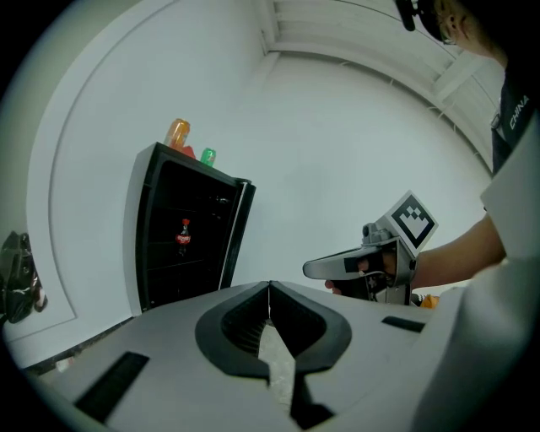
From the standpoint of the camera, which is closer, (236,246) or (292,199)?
(236,246)

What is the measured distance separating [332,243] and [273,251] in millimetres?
398

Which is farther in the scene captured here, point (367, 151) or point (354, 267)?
point (367, 151)

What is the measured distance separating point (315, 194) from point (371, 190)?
15.40 inches

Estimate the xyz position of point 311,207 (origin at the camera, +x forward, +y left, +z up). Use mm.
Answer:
(798, -266, 58)

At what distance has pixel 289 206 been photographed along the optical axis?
83.0 cm

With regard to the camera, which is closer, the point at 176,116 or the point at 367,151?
the point at 176,116

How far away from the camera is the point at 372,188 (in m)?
0.704

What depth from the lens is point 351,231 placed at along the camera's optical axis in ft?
2.425

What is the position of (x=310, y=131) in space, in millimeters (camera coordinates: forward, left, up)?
(790, -282, 607)

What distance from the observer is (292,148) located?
2.688ft

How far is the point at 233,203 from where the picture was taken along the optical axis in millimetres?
550

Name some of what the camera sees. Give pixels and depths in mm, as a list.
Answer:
- bottle (184, 234): 460 mm

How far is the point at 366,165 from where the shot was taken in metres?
0.709

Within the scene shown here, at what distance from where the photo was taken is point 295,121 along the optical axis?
0.809 m

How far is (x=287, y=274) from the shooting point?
835 millimetres

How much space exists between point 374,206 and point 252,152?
0.931m

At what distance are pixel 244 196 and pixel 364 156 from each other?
2.764ft
